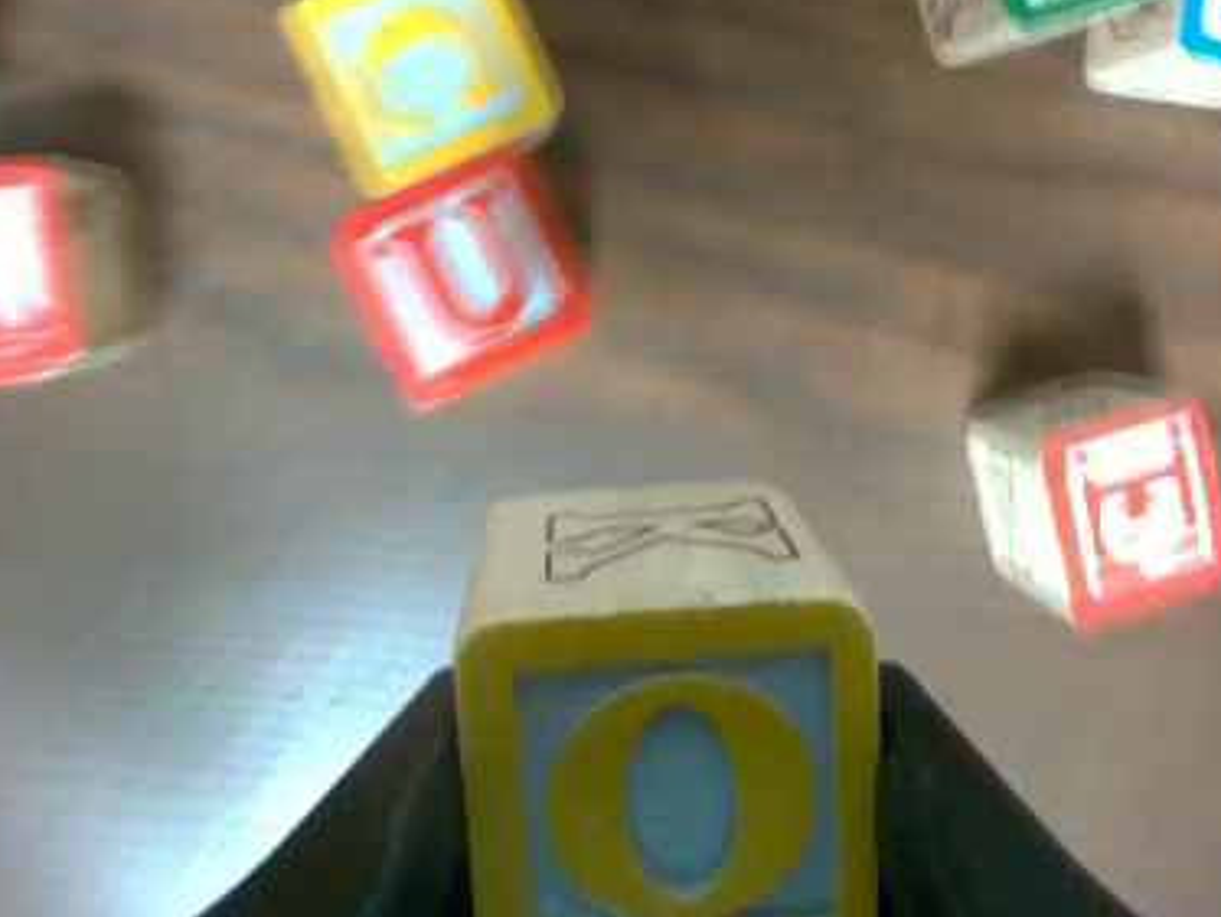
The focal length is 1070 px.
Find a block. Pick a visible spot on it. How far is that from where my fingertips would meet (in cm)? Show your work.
Where the fingertips would meet: at (640, 735), depth: about 9.5 cm
Block: at (661, 641), depth: about 7.5 cm
Forward = object depth - fingertip depth = 7.5 - 9.5 = -2.0 cm
Right of the fingertips: about 0.2 cm
Down from the fingertips: about -1.4 cm
Total distance = sqrt(forward^2 + right^2 + down^2) = sqrt((-2.0)^2 + 0.2^2 + (-1.4)^2) = 2.4 cm
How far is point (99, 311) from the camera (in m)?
0.16
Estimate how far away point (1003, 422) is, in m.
0.19
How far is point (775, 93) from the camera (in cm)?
19.0
